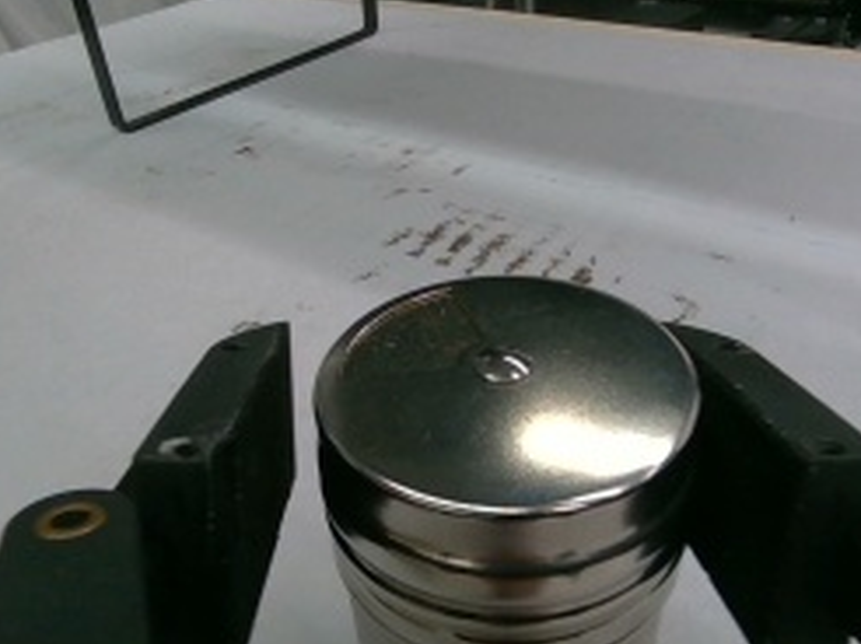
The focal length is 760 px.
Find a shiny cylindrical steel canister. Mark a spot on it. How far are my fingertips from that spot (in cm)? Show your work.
Where the fingertips would meet: pixel (462, 381), depth ≈ 11.2 cm
Shiny cylindrical steel canister: pixel (509, 400), depth ≈ 7.9 cm
Forward = object depth − fingertip depth = 7.9 − 11.2 = -3.3 cm
Right of the fingertips ≈ 0.2 cm
Down from the fingertips ≈ 0.0 cm
Straight-line distance = √(forward² + right² + down²) = √((-3.3)² + 0.2² + 0.0²) = 3.3 cm
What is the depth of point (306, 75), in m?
0.44
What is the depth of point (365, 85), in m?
0.41
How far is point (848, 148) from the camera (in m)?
0.30
